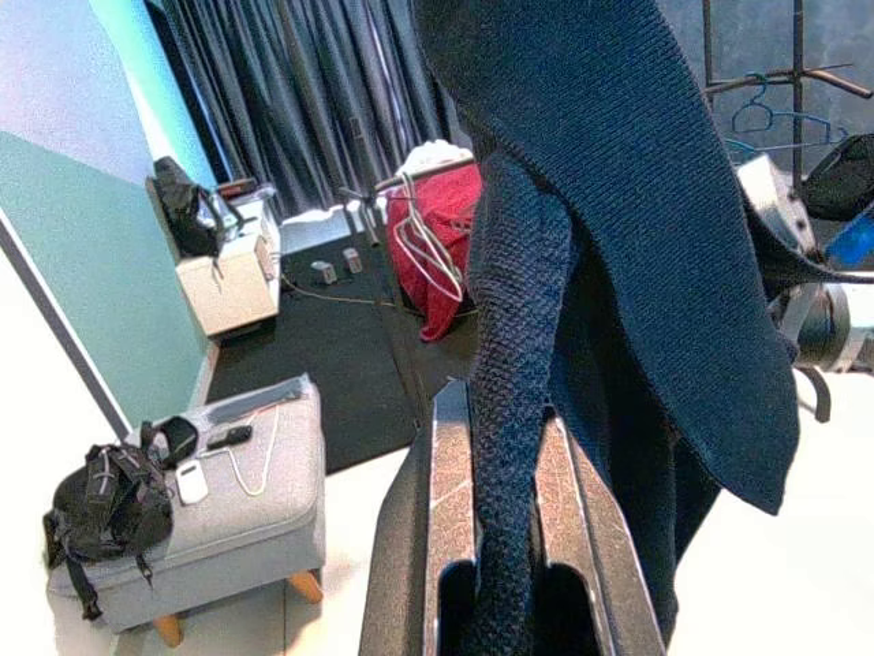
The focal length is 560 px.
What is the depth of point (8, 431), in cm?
103.3
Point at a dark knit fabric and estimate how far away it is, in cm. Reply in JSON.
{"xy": [617, 290], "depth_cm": 9.9}
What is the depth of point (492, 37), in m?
0.096
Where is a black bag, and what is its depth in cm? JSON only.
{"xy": [111, 513], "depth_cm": 97.9}
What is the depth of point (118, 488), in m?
1.013
